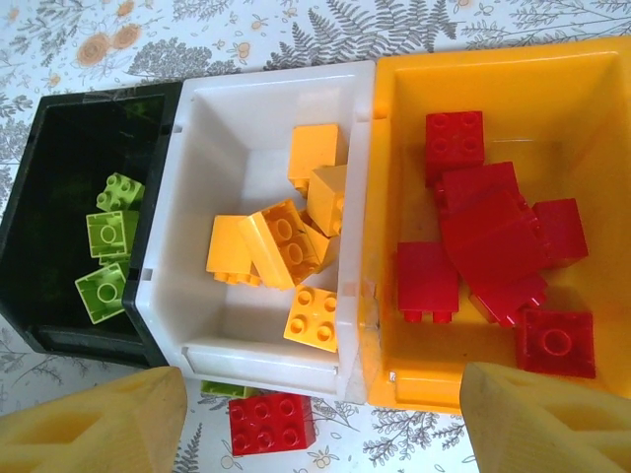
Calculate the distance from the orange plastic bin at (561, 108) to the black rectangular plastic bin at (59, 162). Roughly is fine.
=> 33 centimetres
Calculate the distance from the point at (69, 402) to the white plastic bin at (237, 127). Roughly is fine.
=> 23 centimetres
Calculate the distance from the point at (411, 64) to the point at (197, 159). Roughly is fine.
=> 14 centimetres
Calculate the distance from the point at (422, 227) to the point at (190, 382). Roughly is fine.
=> 19 centimetres
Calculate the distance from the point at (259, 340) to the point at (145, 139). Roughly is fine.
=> 18 centimetres
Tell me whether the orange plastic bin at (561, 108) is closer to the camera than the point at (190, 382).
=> yep
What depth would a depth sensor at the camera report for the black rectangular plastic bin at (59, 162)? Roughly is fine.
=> 28 centimetres
